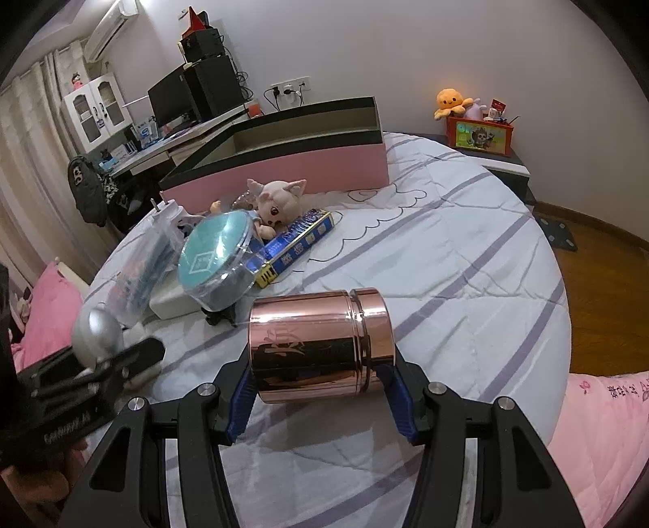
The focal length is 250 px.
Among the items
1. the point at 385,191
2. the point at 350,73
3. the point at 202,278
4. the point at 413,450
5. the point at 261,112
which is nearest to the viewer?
the point at 413,450

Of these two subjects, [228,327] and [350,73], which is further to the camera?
[350,73]

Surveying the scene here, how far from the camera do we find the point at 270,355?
0.086 metres

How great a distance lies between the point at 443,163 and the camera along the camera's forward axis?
0.235 meters

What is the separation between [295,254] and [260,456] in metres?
0.138

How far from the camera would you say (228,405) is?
69 millimetres

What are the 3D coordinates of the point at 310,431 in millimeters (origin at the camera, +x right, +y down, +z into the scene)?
(-4, 72, 103)

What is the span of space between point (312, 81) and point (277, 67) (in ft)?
0.775

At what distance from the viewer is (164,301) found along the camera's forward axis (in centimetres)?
16.5

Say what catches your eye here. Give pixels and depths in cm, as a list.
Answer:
- rose-gold metal canister (320, 345): 8.8 cm
- blue carton (300, 244): 18.6 cm
- open pink box (304, 170): 22.5 cm
- plush doll (280, 204): 19.5 cm

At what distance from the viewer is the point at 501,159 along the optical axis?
808mm

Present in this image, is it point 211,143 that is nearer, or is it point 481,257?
point 481,257

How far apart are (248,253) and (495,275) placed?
6.25 inches

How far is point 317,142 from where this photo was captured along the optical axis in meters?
0.202

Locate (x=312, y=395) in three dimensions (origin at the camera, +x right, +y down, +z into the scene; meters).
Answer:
(-0.003, 0.046, 0.091)

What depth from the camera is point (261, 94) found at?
1.193 metres

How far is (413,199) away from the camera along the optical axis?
20.3 cm

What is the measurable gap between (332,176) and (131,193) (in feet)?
6.383
